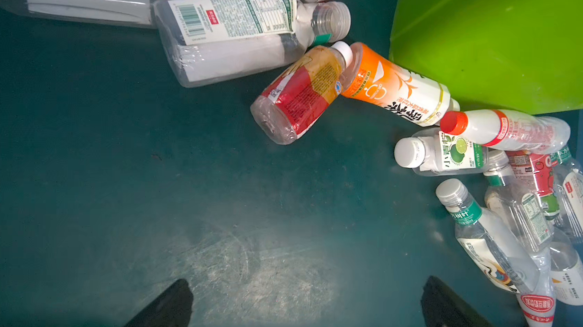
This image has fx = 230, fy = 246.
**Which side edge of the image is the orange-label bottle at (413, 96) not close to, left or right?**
Left.

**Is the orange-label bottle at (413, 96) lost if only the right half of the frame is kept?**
No.

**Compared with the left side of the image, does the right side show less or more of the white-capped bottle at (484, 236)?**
More.

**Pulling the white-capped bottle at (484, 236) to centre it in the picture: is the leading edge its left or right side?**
Left.

